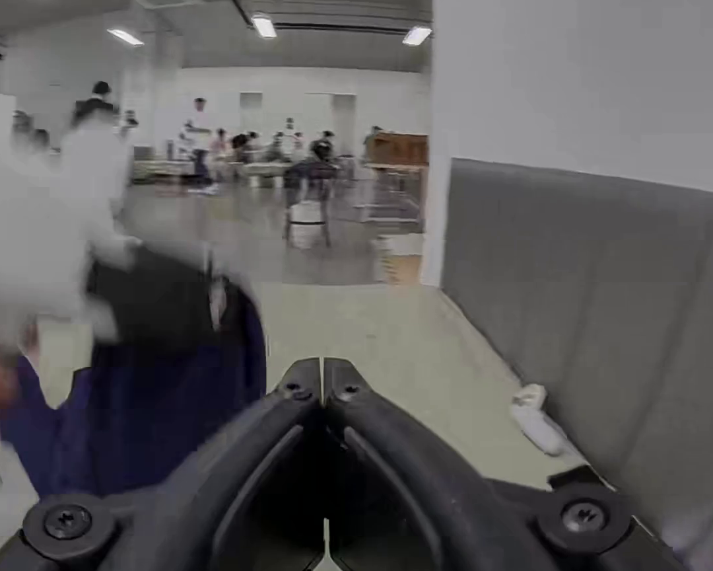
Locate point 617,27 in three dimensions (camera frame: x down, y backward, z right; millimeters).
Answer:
(-341, -371, 398)

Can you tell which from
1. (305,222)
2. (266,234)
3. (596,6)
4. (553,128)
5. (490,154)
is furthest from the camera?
(266,234)

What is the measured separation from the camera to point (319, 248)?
131.73 inches

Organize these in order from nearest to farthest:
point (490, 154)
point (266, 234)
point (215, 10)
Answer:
point (490, 154), point (266, 234), point (215, 10)

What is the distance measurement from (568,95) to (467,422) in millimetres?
566

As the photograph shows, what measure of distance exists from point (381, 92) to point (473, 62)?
657.0 cm

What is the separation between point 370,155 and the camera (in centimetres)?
423.5

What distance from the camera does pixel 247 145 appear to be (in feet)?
21.832

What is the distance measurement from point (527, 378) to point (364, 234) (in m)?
3.362

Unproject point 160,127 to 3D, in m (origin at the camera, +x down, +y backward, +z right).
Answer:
(-3.008, -6.327, -3.930)

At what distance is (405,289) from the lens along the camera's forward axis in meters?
1.101

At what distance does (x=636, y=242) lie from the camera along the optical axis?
1.243ft

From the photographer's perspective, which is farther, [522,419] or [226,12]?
[226,12]

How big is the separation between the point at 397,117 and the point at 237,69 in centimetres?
339.2

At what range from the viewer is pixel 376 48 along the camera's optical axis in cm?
654.2

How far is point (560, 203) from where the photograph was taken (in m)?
0.527

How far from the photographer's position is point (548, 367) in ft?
1.859

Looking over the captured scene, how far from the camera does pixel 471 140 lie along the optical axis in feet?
3.295

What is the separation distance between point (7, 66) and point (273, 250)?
332.85 inches

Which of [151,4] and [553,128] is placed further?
[151,4]

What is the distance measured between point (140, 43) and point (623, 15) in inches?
338.34

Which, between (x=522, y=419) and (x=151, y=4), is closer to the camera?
(x=522, y=419)

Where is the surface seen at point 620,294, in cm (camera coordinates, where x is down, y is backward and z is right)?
(2.9, -40.9, 33.4)
